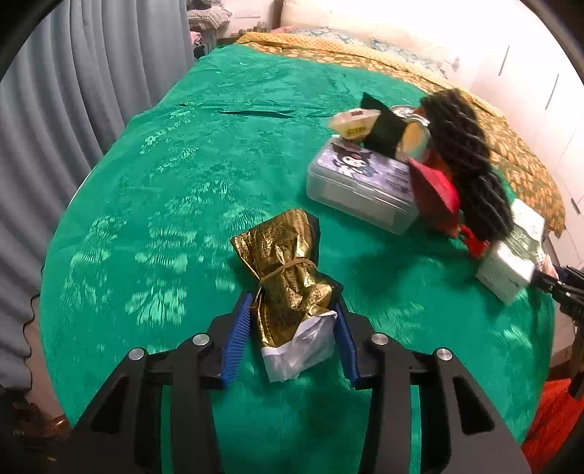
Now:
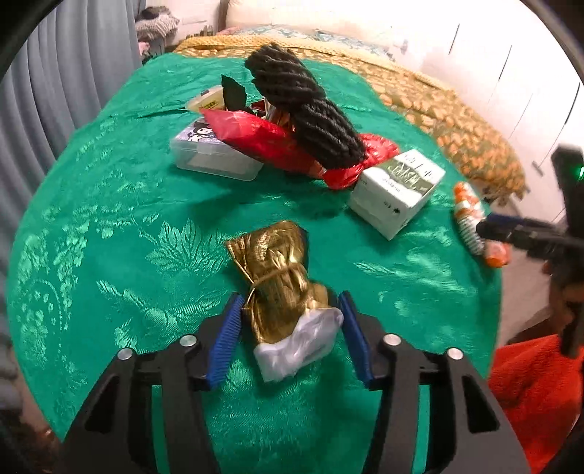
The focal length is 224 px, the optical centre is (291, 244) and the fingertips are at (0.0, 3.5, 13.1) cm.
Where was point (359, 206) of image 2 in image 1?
[487, 277]
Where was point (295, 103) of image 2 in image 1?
[475, 171]
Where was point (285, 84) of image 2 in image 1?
[470, 148]
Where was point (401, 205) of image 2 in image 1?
[520, 280]
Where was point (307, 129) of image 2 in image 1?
[481, 204]
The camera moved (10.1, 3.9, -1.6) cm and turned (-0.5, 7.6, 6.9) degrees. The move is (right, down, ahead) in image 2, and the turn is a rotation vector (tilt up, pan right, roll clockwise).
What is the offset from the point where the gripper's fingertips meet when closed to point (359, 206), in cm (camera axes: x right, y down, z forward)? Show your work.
Match in image 1: (487, 277)
Lens distortion: too large to triangulate
Depth by eye ≈ 17.5 cm
Right of the camera ≈ 5.5 cm
Down from the camera ≈ -3.0 cm
From the fingertips = (right, down, depth) - fingertips = (5.5, -3.0, 17.5) - (0.0, 3.5, 13.1) = (5.5, -6.5, 4.4) cm
Between the fingers? no
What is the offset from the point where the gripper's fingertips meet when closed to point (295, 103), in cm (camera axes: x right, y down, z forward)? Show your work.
Match in image 1: (475, 171)
Lens distortion: too large to triangulate
Depth by eye ≈ 14.0 cm
Right of the camera ≈ 0.3 cm
Down from the camera ≈ -10.3 cm
From the fingertips = (right, down, depth) - fingertips = (0.3, -10.3, 14.0) - (0.0, 3.5, 13.1) = (0.3, -13.8, 0.9) cm
Between the fingers? no
